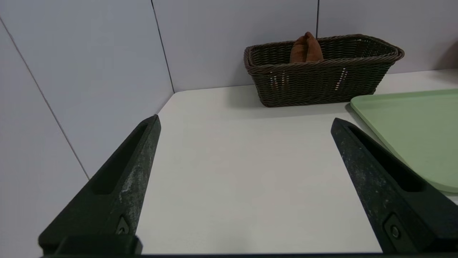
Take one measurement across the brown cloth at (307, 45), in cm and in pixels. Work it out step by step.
Physical size ≈ 6.1 cm
Opposite edges: (292, 47), (319, 45)
Size in the image = √((319 - 292)² + (47 - 45)²) = 27 px
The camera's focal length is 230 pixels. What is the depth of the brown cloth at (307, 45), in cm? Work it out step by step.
Depth = focal length · physical size / size in the image = 230 · 6.1 / 27 = 52.0 cm
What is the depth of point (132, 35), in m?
0.481
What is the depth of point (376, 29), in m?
0.558
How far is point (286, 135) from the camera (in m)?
0.408
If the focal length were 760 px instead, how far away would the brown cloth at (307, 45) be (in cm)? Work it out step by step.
Depth = focal length · physical size / size in the image = 760 · 6.1 / 27 = 171.7 cm
